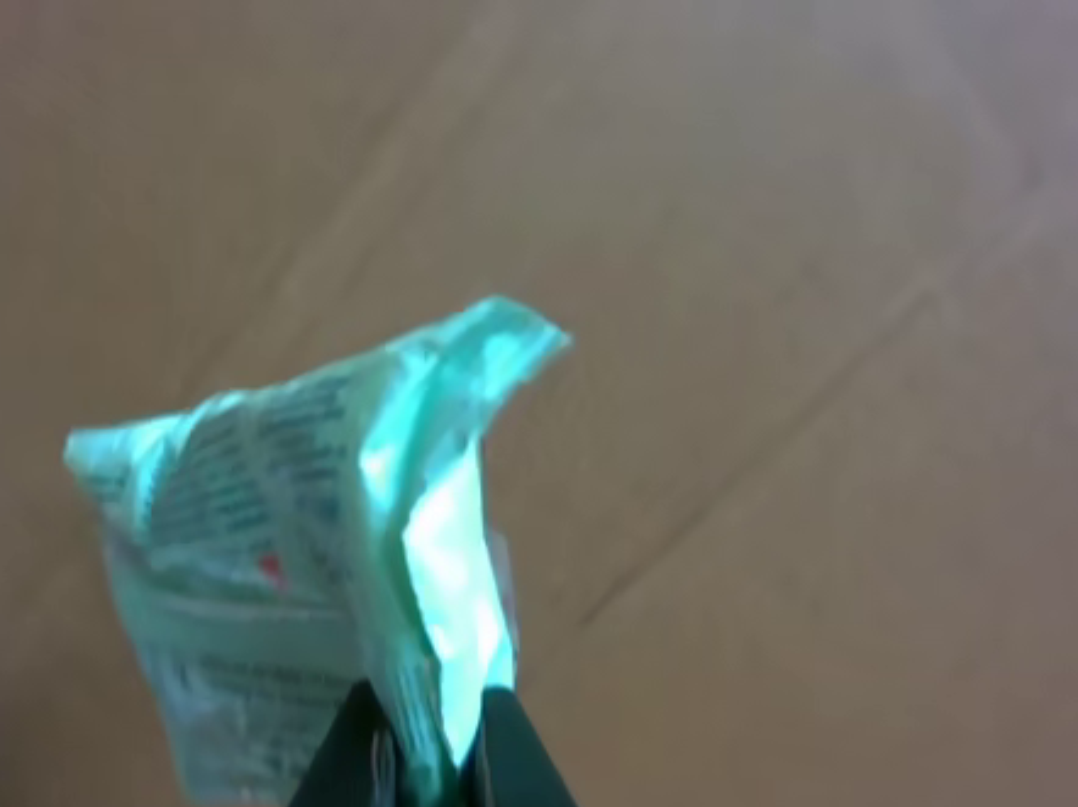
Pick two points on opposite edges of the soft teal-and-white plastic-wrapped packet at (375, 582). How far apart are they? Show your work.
Physical size ≈ 5.1 cm
Endpoints: (308, 375), (446, 802)
Size in pixels = √((446 − 308)² + (802 − 375)²) = 449 px
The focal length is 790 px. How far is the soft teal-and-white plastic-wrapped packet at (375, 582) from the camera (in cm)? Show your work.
Distance = focal length × physical size ÷ size in pixels = 790 × 5.1 ÷ 449 = 9.0 cm
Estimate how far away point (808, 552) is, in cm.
24.7
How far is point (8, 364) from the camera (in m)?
0.24
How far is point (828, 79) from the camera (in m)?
0.20
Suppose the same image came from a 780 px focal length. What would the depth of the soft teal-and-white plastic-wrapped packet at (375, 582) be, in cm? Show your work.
Distance = focal length × physical size ÷ size in pixels = 780 × 5.1 ÷ 449 = 8.9 cm
